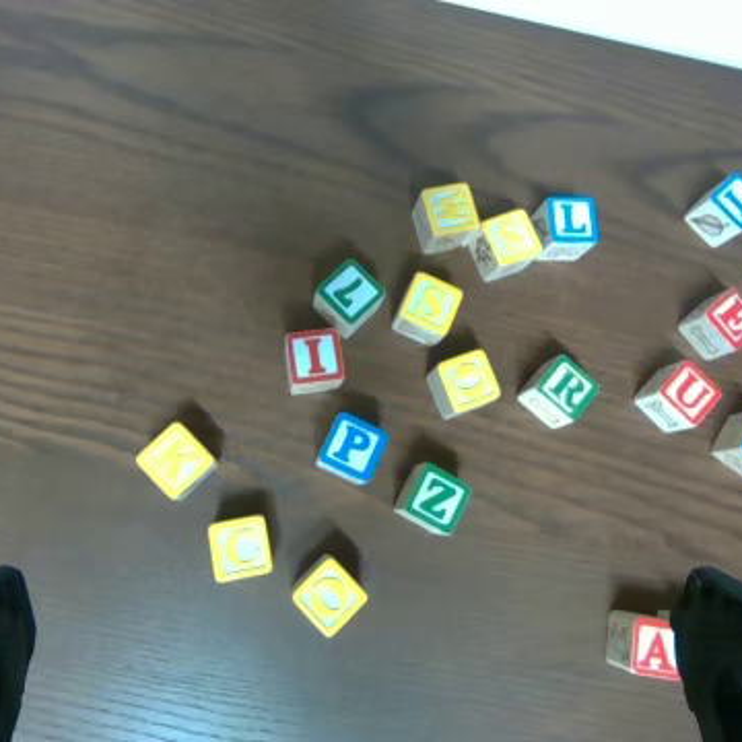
Query: Give the lateral move that would center the gripper on the yellow block at column 174, row 460. (in millimeters) Format: JSON Positive means right.
Result: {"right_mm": -91}
Query: What distance along the pointing axis separates the jaws from the yellow block at column 174, row 460, in millimeters? Format: JSON
Result: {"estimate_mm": 225}
